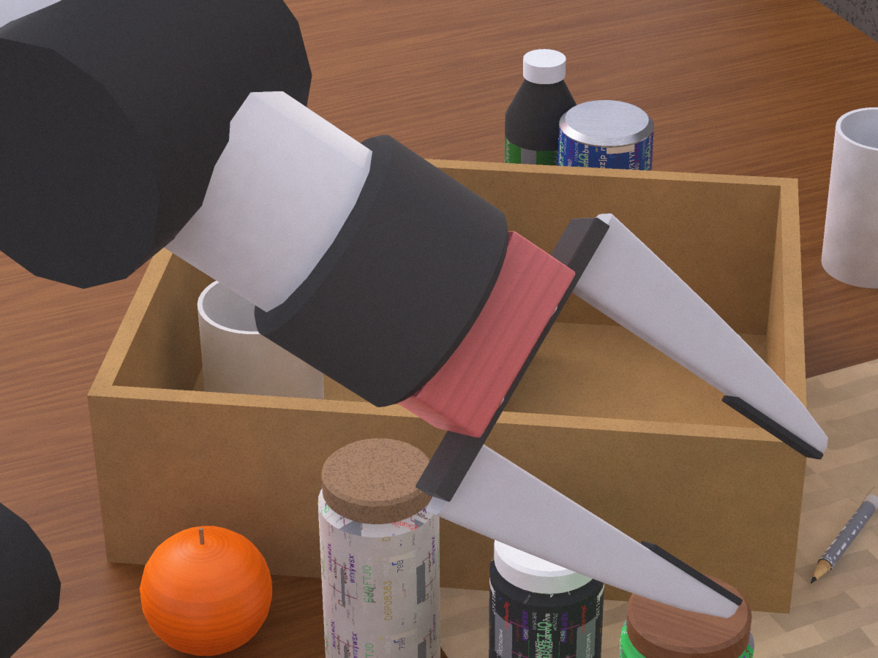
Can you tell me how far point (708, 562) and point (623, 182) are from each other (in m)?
0.308

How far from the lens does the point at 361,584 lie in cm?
108.0

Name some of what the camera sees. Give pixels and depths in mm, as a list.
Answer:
- pen [846, 537]: 1228 mm

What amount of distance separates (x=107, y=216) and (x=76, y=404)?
0.784 meters

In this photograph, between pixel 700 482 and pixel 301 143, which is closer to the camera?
pixel 301 143

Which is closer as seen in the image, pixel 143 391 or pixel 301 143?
pixel 301 143

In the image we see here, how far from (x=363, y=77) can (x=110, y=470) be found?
66.8 cm

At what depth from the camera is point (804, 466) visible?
112.7 centimetres

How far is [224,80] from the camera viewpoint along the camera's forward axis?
0.610 meters

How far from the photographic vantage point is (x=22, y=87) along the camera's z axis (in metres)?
0.590

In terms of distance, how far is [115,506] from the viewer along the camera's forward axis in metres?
1.203

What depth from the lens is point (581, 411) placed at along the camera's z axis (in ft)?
4.423

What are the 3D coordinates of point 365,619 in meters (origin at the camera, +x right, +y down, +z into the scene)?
(-0.039, 0.153, 1.093)

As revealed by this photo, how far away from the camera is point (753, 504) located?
1.145m

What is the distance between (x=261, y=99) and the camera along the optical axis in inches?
24.54

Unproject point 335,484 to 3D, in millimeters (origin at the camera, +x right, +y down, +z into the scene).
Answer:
(-53, 80, 1067)

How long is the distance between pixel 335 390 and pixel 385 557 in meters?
0.314

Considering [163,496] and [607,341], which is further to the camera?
[607,341]
